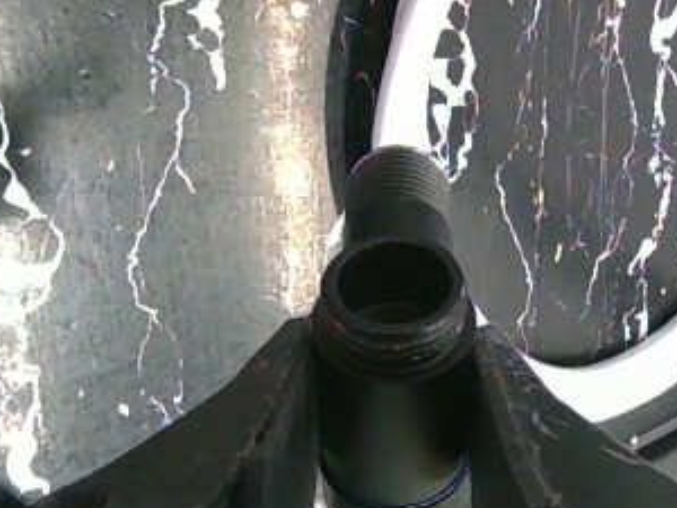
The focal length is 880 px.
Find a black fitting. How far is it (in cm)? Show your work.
Position in the image: (423, 362)
Edge pixels: (317, 365), (472, 365)
Span in the image = 472 - 317 = 155 px
Real span ≈ 2.2 cm
Distance = focal length × real span / span in the image = 880 × 2.2 / 155 = 12.5 cm
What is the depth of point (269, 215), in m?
0.283
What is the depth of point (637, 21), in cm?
37.7
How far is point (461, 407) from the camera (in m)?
0.130
